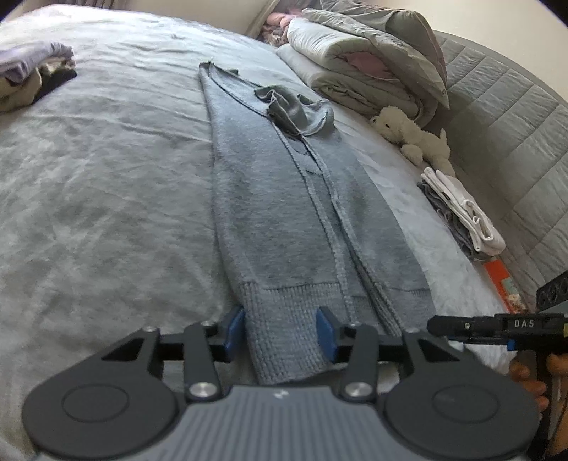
As seen in the photo, which lies farther from the camera: pixel (x=265, y=355) or pixel (x=147, y=206)?
Pixel (x=147, y=206)

how far is pixel (x=185, y=303) from pixel (x=222, y=277) in real life
In cm, please.
3 cm

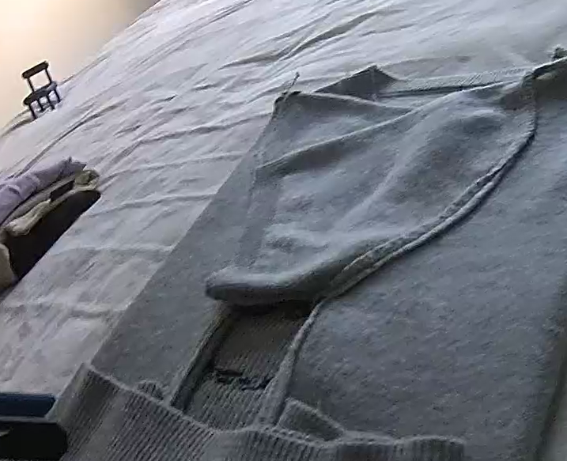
As seen in the photo, which lies farther from the camera: pixel (x=41, y=6) or pixel (x=160, y=387)?
Pixel (x=41, y=6)

how far is pixel (x=160, y=387) from pixel (x=114, y=358) in real life
In cm, please.
5 cm

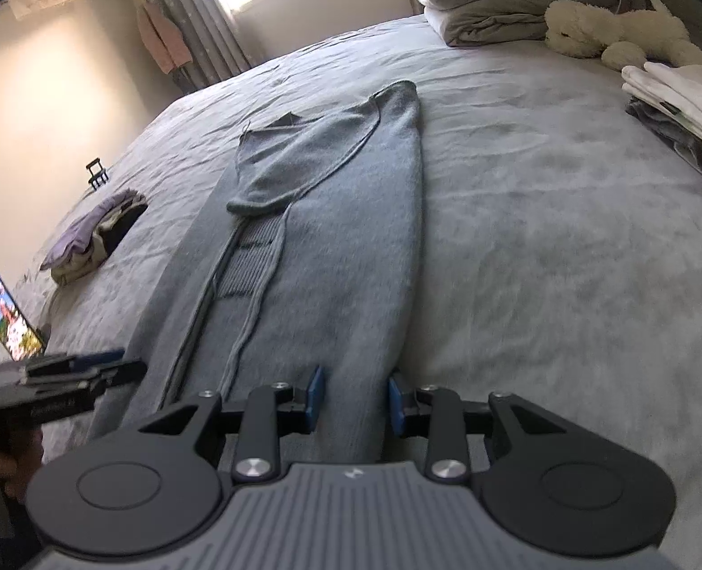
As seen in the photo, which lies farther from the camera: pixel (x=127, y=152) or pixel (x=530, y=307)?
Pixel (x=127, y=152)

how far is pixel (x=465, y=312) from pixel (x=585, y=64) in real life
In cm, please.
49 cm

